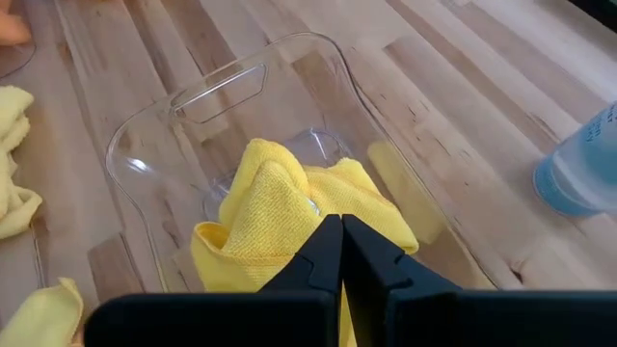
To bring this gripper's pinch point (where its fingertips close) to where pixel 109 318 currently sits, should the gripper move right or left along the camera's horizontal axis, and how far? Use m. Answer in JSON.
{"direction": "left", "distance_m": 0.033}

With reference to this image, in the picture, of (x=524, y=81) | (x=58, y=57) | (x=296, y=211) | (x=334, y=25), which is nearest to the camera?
(x=296, y=211)

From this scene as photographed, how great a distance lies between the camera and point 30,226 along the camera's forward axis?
31.3 centimetres

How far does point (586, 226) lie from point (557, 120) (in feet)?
0.31

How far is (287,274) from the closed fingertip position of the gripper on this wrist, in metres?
0.05

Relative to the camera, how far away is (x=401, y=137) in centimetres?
29.2

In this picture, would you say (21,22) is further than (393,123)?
Yes

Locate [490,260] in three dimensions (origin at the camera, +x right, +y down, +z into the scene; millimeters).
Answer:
(139, 68, 244)

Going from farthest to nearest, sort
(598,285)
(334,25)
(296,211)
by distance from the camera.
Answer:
(334,25) → (598,285) → (296,211)

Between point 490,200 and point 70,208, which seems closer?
point 490,200

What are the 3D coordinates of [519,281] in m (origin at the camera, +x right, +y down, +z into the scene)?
(0.157, 0.082, 0.236)

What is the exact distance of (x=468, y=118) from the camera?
290 millimetres

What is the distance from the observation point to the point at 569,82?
0.946 feet

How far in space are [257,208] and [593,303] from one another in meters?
0.17

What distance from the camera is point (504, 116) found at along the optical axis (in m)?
0.28

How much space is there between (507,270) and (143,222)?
321 mm

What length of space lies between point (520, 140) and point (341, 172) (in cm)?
16.7

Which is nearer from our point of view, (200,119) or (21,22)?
(200,119)

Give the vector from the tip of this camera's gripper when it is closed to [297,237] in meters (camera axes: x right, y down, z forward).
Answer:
(-0.020, 0.019, 0.075)

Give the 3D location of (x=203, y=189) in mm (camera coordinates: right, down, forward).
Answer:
(-106, 15, 302)

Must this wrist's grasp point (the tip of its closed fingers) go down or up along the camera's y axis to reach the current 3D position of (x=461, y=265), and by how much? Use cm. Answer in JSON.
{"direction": "down", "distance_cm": 5.4}

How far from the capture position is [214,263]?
188mm

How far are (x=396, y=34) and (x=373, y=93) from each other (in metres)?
0.08

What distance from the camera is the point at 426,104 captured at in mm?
301

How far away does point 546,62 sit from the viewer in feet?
0.98

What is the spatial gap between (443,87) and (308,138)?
0.468 ft

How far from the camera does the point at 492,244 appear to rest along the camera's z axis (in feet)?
0.81
